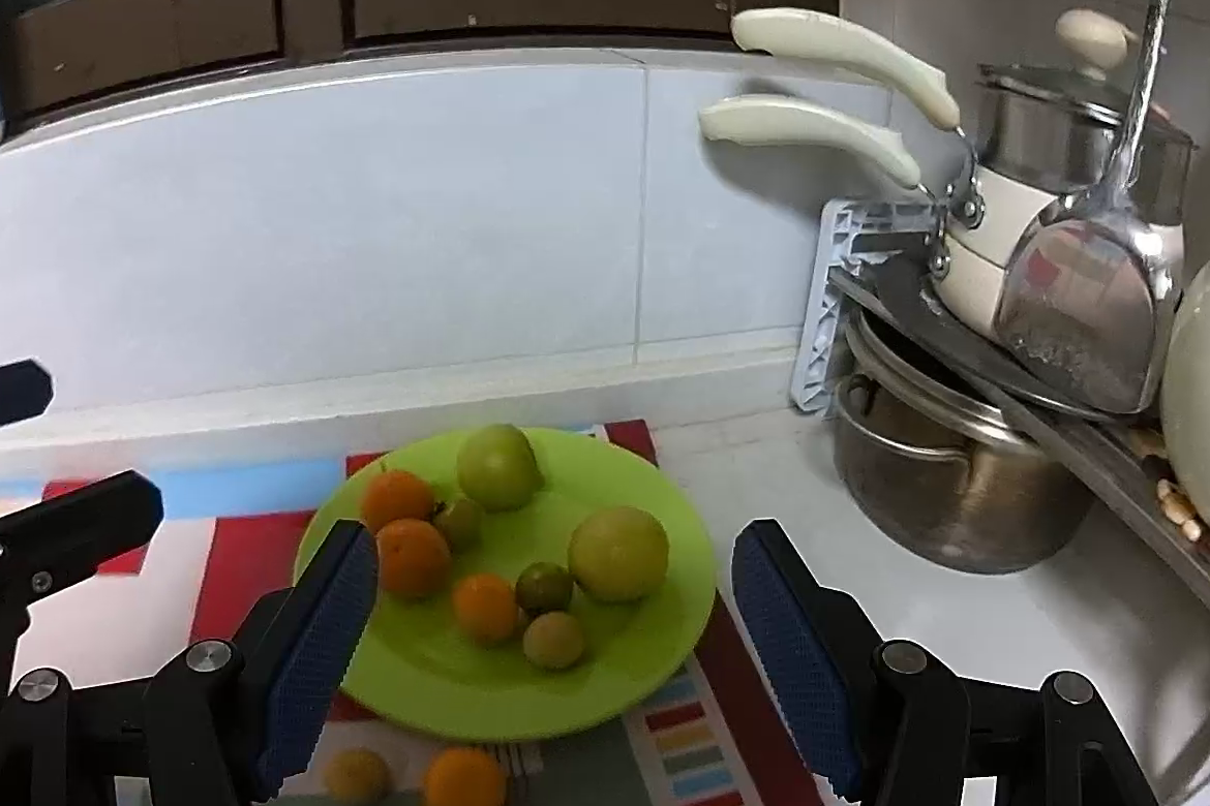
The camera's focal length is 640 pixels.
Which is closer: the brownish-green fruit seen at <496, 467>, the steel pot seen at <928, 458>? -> the steel pot
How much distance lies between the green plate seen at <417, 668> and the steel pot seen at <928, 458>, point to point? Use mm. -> 268 millimeters
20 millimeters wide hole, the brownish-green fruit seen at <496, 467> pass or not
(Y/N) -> N
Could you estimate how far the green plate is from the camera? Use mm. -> 268 millimeters
